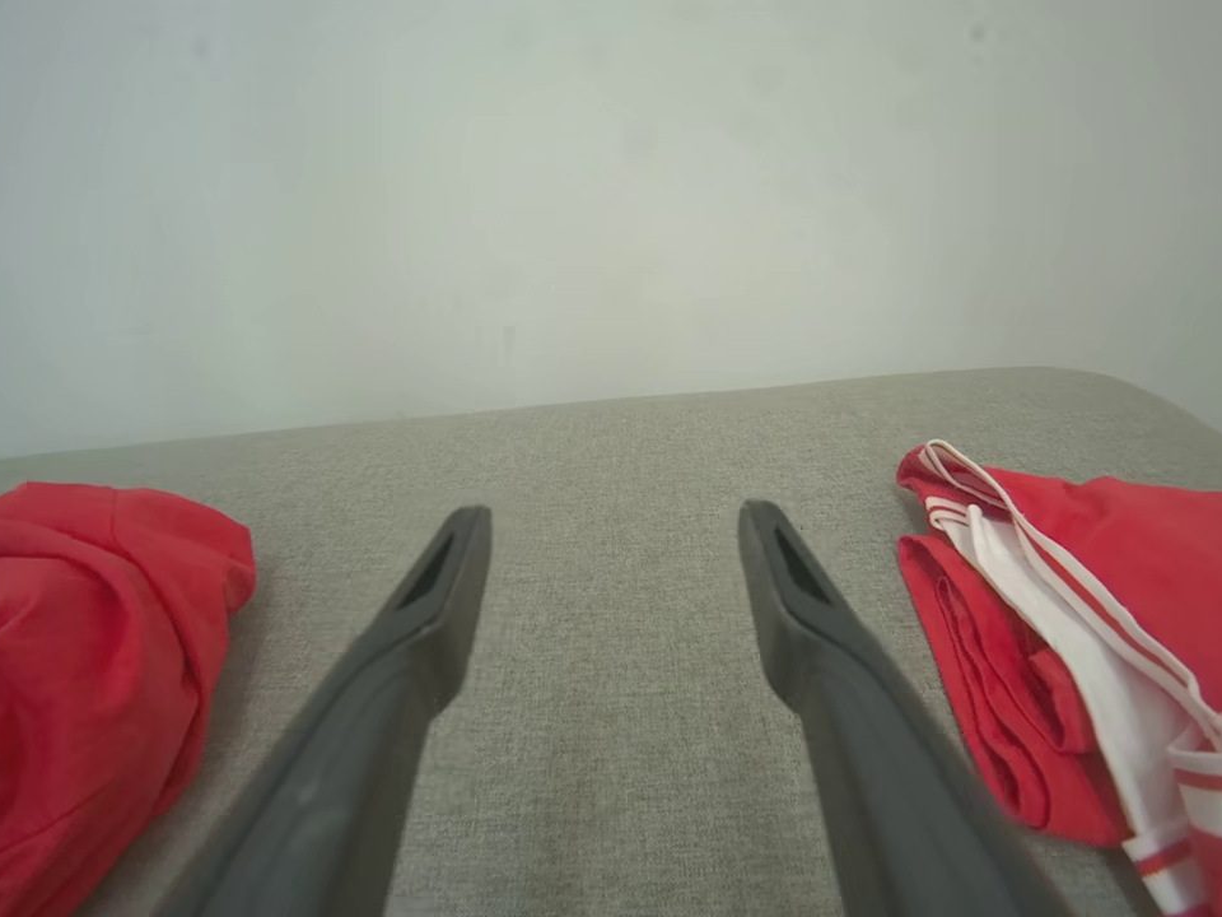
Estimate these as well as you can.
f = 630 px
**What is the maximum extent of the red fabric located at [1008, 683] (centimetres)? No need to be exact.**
9 cm

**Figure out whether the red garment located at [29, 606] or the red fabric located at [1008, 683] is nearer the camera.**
the red garment

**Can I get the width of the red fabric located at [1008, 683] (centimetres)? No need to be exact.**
3 cm

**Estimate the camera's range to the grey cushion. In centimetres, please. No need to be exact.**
17 cm

